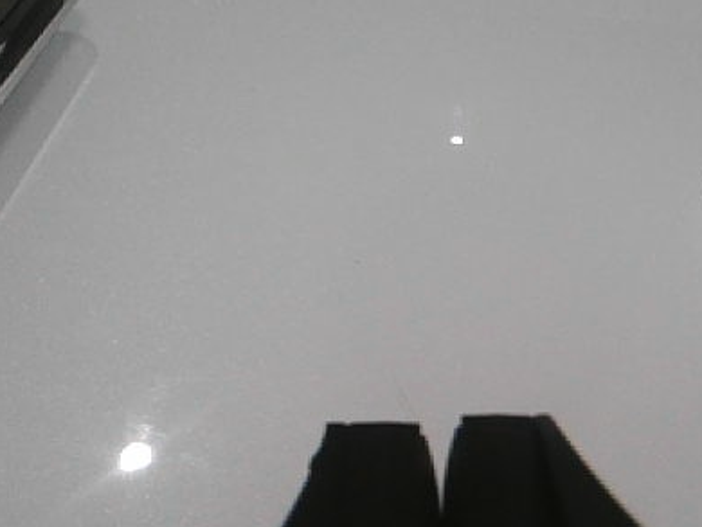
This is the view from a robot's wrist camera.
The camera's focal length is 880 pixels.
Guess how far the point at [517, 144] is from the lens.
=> 37 cm.
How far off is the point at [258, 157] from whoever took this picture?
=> 36 cm.
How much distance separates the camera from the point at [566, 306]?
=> 30 cm.
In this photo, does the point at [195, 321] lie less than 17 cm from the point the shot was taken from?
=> No.
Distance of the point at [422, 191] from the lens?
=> 35 cm.
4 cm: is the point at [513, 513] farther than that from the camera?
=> Yes.
